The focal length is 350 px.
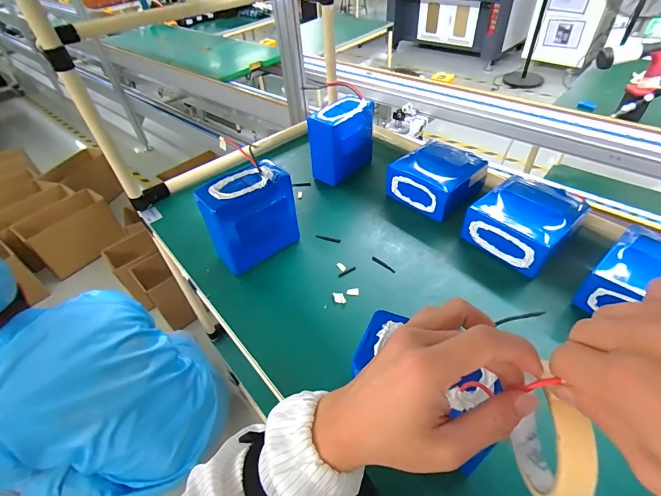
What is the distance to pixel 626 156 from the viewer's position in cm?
115.1

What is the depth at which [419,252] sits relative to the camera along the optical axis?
2.098 feet

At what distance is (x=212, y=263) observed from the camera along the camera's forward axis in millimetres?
660

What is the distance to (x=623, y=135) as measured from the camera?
3.790 ft

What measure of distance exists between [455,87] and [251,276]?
1255 millimetres

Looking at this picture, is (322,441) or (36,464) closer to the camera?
(322,441)

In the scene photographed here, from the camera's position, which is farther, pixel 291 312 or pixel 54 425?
pixel 54 425

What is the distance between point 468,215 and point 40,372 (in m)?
0.908

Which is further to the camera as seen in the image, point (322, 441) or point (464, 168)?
point (464, 168)

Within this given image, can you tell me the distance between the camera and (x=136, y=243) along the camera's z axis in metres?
1.818

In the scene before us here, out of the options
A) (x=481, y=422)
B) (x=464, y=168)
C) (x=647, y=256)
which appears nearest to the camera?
(x=481, y=422)

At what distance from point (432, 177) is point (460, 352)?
0.518m

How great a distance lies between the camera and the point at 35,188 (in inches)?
80.44

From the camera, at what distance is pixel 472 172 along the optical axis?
2.237ft

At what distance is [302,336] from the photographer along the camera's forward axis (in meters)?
0.540

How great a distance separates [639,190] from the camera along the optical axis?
67.31 inches

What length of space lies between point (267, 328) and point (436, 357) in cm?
39.5

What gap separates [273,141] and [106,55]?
1897mm

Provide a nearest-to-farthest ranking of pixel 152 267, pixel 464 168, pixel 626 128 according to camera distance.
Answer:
pixel 464 168 < pixel 626 128 < pixel 152 267

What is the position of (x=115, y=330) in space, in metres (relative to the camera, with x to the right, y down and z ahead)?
(-0.556, 0.212, 0.908)

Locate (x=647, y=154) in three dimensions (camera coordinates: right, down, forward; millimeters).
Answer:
(1020, -303, 1128)

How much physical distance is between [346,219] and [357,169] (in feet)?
0.571

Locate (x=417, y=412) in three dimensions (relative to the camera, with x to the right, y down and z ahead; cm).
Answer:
(4.8, 9.1, 19.5)
